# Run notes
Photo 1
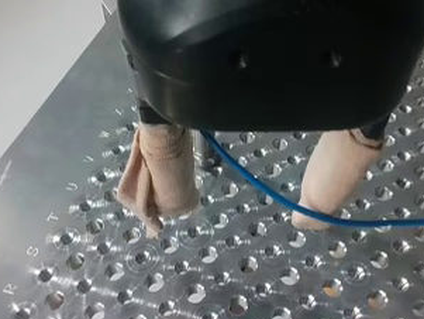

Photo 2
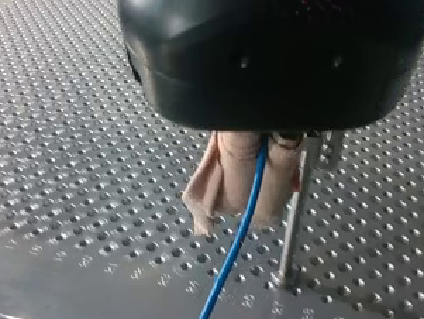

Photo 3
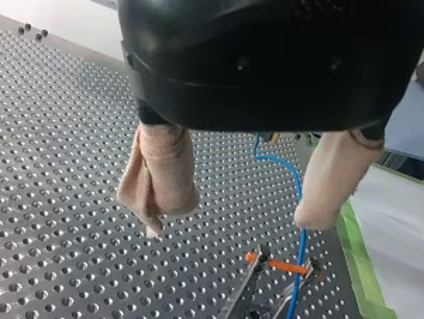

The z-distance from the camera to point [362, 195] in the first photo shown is 9 in.
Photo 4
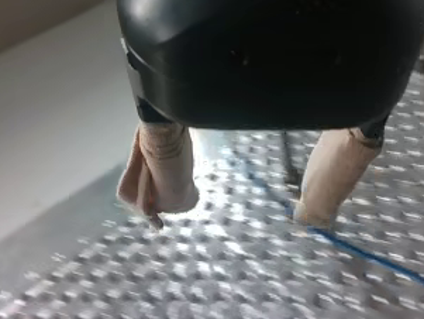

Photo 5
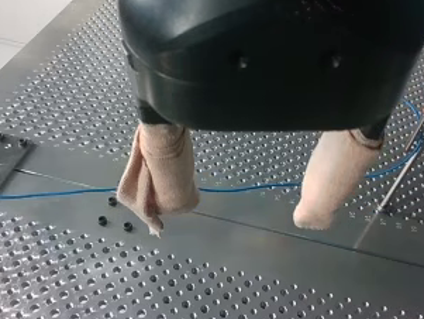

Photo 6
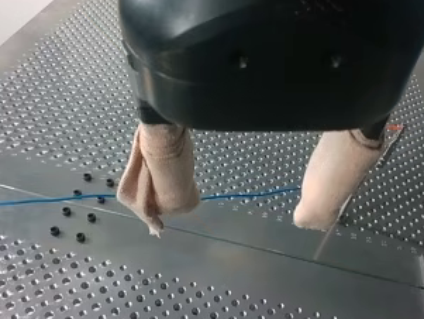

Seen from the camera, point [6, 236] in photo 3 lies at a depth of 15 in.
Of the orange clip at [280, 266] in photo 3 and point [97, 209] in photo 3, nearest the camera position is the orange clip at [280, 266] in photo 3.
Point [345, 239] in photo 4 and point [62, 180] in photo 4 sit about 9 in from each other.
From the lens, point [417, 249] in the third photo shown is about 25 in away.
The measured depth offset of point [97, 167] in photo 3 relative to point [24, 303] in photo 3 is 7 in.
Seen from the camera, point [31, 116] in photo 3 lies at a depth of 21 in.
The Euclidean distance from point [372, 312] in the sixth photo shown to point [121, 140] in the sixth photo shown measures 16 in.
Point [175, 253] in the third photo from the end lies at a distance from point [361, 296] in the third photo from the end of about 5 in.
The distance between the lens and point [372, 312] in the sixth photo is 19 in.
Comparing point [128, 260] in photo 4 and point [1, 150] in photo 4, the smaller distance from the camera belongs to point [128, 260] in photo 4.
